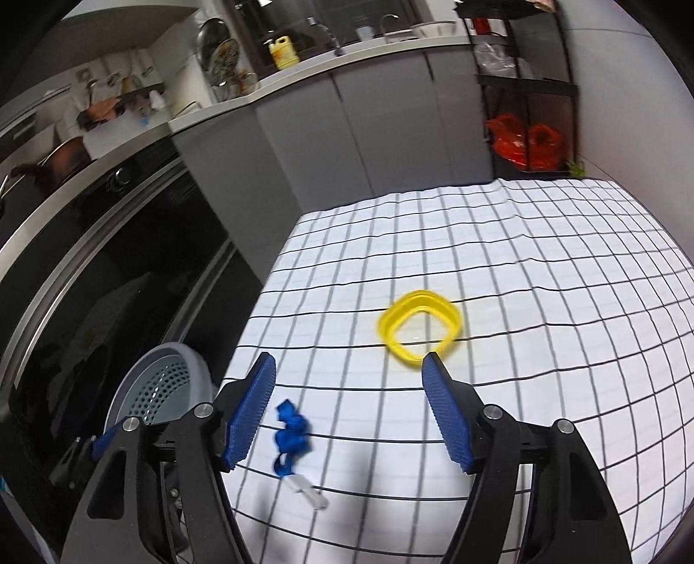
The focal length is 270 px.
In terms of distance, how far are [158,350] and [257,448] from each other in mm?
259

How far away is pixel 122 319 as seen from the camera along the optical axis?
394 millimetres

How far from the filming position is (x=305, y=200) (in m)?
1.178

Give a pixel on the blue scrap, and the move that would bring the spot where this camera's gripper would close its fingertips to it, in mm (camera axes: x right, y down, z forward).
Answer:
[293, 434], offset (-47, 78, 67)

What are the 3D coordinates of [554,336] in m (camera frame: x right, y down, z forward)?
(0.188, 0.037, 0.189)

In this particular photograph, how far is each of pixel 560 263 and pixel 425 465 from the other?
266 millimetres

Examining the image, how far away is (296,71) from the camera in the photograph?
1118 millimetres

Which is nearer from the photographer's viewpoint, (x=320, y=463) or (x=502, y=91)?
(x=320, y=463)

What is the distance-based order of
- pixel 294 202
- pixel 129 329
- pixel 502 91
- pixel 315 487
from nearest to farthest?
pixel 315 487 < pixel 129 329 < pixel 502 91 < pixel 294 202

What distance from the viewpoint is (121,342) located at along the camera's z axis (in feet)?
1.261

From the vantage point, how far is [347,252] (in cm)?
38.2

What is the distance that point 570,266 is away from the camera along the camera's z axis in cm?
23.3

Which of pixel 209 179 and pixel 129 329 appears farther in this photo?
pixel 209 179

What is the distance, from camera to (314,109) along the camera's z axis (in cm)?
84.9

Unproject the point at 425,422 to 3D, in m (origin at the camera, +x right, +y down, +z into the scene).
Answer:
(0.061, 0.101, 0.190)

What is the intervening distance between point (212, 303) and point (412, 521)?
0.679 metres

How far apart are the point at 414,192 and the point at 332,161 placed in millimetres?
710

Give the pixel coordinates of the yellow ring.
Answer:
[419, 328]

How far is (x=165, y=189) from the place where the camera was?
50.8 centimetres
